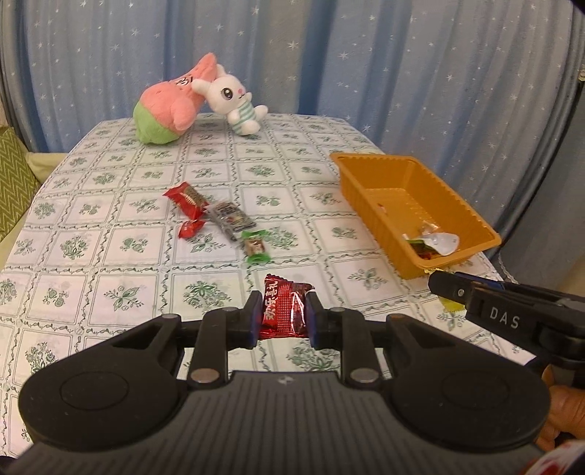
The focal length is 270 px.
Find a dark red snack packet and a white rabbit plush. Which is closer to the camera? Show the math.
Dark red snack packet: pixel (189, 228), depth ≈ 33.9 cm
White rabbit plush: pixel (226, 96), depth ≈ 52.9 cm
Depths: 33.9 < 52.9
Closer to the camera: dark red snack packet
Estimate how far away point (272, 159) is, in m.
0.533
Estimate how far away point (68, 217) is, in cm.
33.7
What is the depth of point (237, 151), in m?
0.544
